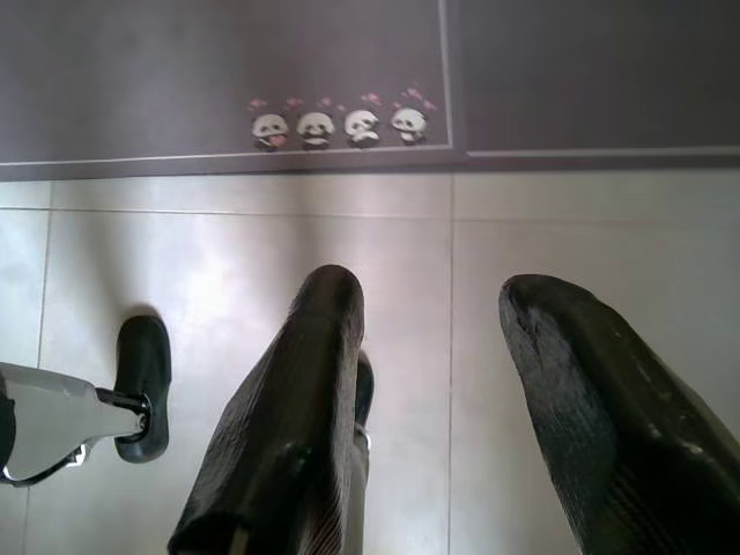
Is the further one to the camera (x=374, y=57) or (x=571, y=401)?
(x=374, y=57)

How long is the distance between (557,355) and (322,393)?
38 millimetres

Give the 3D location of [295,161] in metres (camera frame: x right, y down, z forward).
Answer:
(-0.104, -0.154, 0.639)

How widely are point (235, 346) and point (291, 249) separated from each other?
6.15 inches

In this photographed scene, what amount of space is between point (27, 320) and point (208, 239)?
11.13 inches

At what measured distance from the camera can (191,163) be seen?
0.647 metres

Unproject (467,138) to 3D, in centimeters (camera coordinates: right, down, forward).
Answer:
(13.2, -18.4, 63.2)

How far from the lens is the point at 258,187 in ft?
2.115

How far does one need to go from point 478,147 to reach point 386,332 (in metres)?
0.281

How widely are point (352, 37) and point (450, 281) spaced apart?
0.363m

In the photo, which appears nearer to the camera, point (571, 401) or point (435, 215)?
point (571, 401)

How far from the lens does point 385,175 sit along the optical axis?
63.6 centimetres

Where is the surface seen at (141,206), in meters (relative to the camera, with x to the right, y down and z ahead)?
(-0.324, -0.094, 0.652)

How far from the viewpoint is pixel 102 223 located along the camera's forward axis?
65.3 centimetres

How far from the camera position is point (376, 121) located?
63.5cm

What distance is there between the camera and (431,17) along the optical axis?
63.8 centimetres

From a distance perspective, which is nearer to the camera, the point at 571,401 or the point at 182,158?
the point at 571,401

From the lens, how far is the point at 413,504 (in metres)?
0.617

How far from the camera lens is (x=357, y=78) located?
0.636 meters

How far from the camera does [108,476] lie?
0.642 m

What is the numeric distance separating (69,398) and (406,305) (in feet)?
1.288
